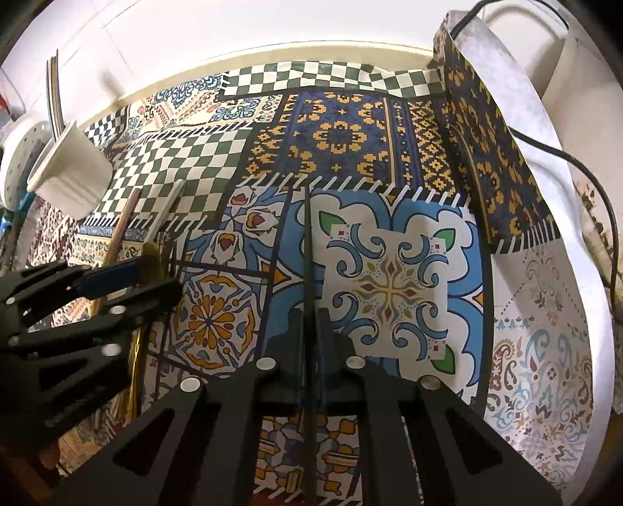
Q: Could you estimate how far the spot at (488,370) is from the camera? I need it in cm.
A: 10.1 centimeters.
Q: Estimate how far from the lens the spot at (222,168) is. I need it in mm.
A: 175 millimeters.
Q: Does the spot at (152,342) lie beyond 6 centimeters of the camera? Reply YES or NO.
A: YES.
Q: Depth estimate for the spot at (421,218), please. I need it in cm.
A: 14.1 centimeters.
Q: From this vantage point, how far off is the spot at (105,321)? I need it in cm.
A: 7.9 centimeters.
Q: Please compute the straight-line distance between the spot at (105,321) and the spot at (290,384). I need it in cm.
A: 8.8 centimeters.
